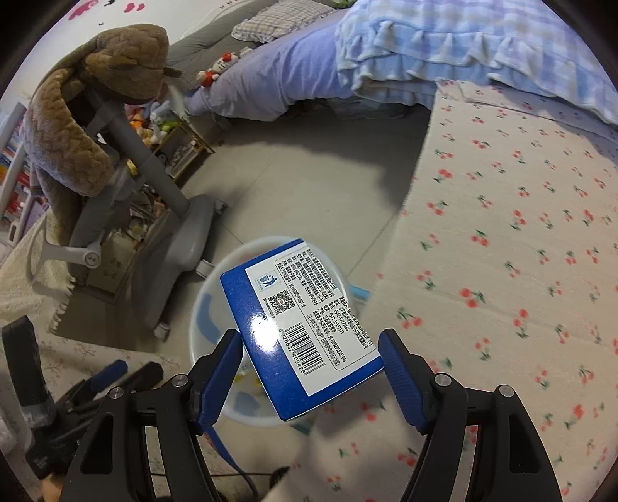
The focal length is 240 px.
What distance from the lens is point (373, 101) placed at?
0.640 metres

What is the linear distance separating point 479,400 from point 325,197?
66.4 cm

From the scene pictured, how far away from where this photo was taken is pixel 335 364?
10.5 centimetres

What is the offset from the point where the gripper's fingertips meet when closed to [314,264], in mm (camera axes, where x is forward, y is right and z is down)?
(3, 1, -40)

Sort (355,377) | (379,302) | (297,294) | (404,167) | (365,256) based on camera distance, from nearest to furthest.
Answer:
(355,377) < (297,294) < (379,302) < (365,256) < (404,167)

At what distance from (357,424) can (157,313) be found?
2.860 ft

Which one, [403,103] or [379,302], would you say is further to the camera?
[403,103]

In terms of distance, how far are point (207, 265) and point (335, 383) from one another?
745 mm

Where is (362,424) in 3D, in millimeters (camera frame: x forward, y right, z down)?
(130, 33, 100)

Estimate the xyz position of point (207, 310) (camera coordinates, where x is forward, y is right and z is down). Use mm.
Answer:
(263, -123, 46)

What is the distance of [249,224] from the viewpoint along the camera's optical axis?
78.8 cm

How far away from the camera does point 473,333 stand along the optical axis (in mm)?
121

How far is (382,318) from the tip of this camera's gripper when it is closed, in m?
0.054

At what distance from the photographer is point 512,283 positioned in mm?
118

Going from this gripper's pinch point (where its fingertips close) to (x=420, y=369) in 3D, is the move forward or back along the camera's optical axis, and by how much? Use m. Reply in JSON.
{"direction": "back", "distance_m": 0.053}

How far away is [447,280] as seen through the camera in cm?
14.3

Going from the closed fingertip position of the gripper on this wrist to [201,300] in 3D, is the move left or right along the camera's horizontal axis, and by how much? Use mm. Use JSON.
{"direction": "left", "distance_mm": 128}

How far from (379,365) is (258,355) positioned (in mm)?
58

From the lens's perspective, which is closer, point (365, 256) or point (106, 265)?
point (365, 256)

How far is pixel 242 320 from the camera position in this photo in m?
0.118

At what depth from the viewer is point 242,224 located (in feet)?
2.645

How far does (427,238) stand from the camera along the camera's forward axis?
0.161 m

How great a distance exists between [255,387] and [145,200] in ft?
4.964

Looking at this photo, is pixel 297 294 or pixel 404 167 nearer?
pixel 297 294

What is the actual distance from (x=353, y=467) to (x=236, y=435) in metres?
0.529

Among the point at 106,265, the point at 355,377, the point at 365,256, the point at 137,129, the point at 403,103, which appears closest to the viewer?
the point at 355,377

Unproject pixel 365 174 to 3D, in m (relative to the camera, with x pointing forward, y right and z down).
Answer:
(0.635, 0.157, -0.281)
